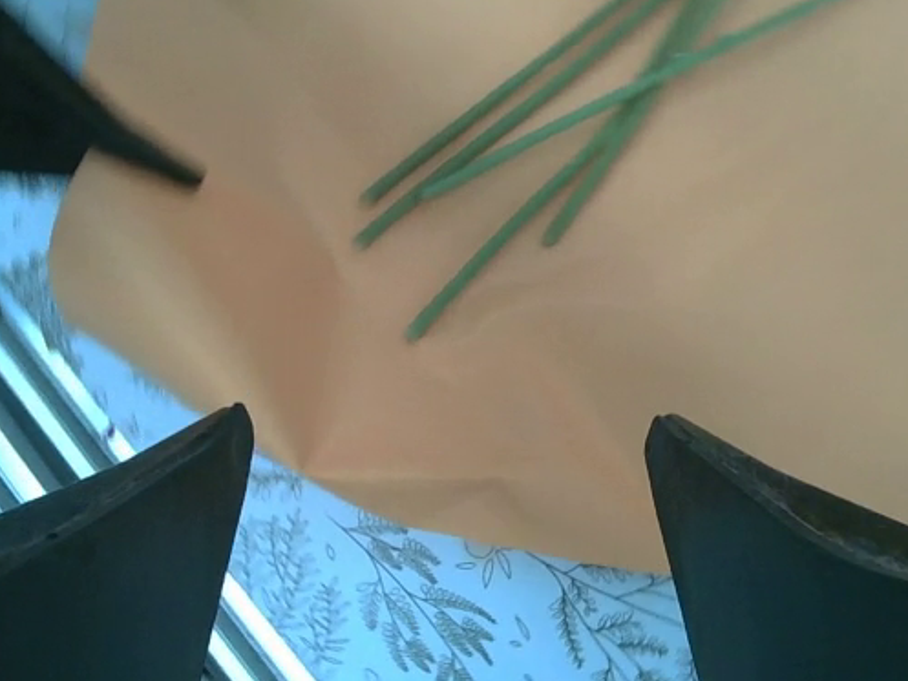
How far is the paper at pixel x=799, y=272 laterally from where the fingertips are? No need to be exact.
5 inches right

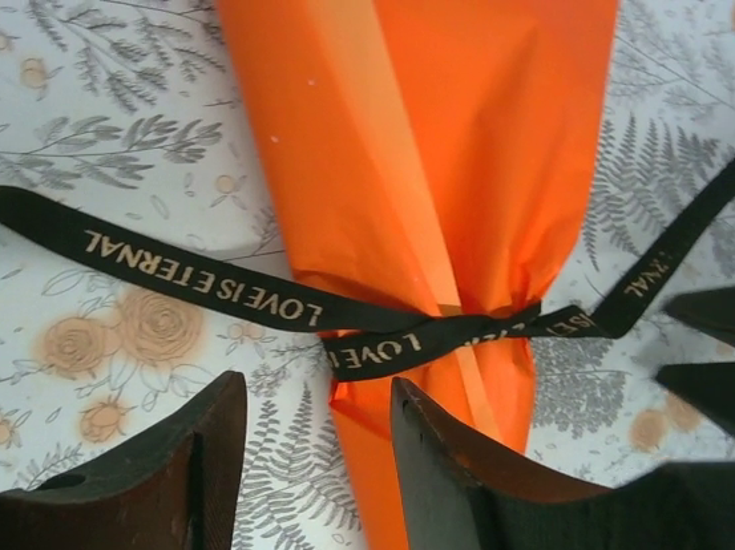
How far is the orange paper at pixel x=425, y=132 laterally from where the fingertips are? No need to be exact.
2 inches right

